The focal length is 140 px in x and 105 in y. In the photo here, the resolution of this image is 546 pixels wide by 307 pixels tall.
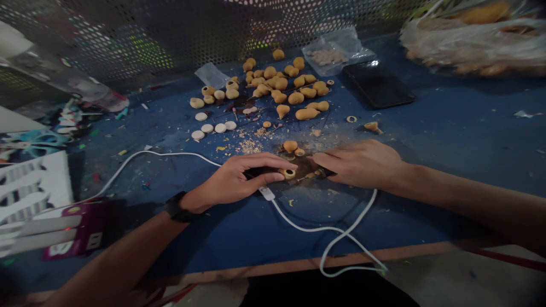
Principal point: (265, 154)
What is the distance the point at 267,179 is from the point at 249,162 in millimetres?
41

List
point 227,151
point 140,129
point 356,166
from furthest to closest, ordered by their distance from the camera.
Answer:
1. point 140,129
2. point 227,151
3. point 356,166

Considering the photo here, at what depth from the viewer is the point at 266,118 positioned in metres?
0.288

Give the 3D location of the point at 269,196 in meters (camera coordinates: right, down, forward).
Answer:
(0.007, 0.087, 0.213)

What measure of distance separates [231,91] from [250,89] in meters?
0.051

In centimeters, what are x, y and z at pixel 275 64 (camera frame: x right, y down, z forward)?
(2.9, -32.4, 36.4)

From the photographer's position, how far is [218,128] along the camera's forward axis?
0.934 feet

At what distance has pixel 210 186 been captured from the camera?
0.182m

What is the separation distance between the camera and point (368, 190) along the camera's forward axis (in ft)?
0.678

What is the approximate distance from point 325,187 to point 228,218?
0.557ft

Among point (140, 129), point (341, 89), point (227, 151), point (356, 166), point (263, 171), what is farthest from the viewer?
point (140, 129)

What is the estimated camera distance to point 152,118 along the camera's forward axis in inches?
13.33

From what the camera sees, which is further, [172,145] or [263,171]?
[172,145]

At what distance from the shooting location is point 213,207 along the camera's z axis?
22.5cm

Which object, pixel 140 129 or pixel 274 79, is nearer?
pixel 274 79

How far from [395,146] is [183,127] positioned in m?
0.424

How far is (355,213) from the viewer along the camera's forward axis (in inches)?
7.70

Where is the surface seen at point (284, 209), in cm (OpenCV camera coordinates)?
(3.2, 11.2, 21.2)

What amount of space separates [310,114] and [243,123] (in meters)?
0.137

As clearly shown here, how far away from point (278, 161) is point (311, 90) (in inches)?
8.95

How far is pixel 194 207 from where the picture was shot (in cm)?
17.9

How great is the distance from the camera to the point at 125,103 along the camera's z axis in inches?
14.20
